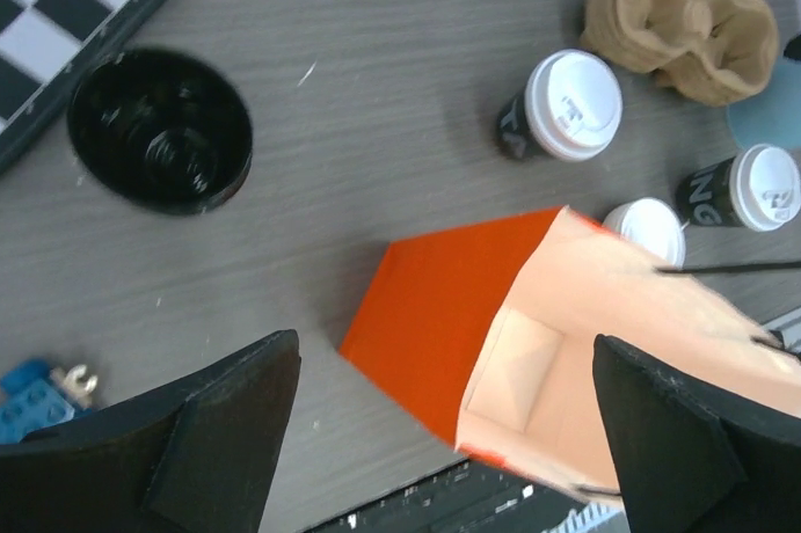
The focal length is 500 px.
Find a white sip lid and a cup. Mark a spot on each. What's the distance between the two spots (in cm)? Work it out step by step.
White sip lid: pixel (765, 179), depth ≈ 50.2 cm
Cup: pixel (560, 116), depth ≈ 40.0 cm
Difference across the image ≈ 23.2 cm
Depth difference = 50.2 - 40.0 = 10.2 cm
Distance = √(difference across the image² + depth difference²) = √(23.2² + 10.2²) = 25.3 cm
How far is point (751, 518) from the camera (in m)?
0.07
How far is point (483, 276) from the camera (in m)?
0.24
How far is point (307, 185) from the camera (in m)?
0.43
